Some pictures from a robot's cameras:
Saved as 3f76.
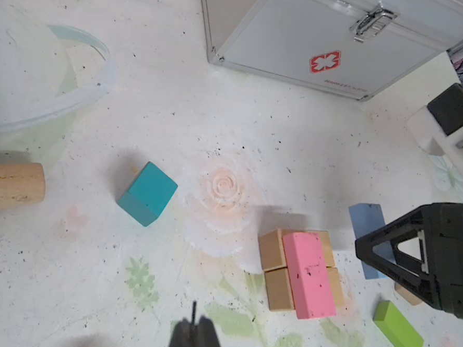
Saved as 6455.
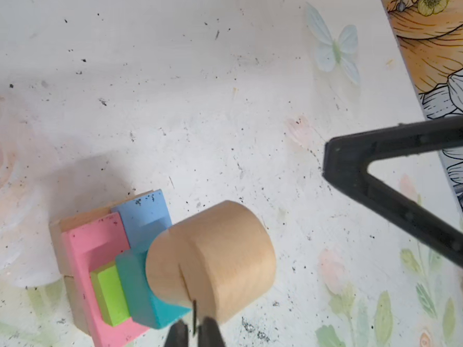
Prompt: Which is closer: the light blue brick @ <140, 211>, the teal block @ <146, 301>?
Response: the teal block

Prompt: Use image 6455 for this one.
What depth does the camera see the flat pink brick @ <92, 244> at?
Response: about 18.0 centimeters

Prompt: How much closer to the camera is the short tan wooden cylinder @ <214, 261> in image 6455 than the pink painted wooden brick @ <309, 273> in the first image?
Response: 16.5 centimeters

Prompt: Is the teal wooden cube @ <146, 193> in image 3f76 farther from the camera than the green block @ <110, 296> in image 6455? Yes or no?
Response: yes

